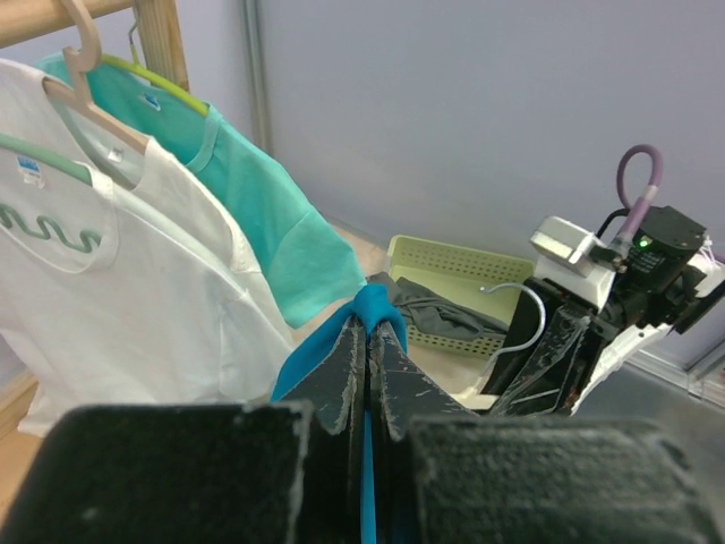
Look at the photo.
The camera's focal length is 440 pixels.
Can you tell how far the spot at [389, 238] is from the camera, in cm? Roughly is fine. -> 103 cm.
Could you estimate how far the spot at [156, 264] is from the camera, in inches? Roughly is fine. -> 15 in.
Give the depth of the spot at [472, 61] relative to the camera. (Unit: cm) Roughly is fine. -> 71 cm.
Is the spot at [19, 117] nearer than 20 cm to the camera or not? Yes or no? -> No.
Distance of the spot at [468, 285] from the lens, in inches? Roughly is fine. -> 37 in.
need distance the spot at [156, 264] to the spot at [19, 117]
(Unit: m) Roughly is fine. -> 0.28 m.
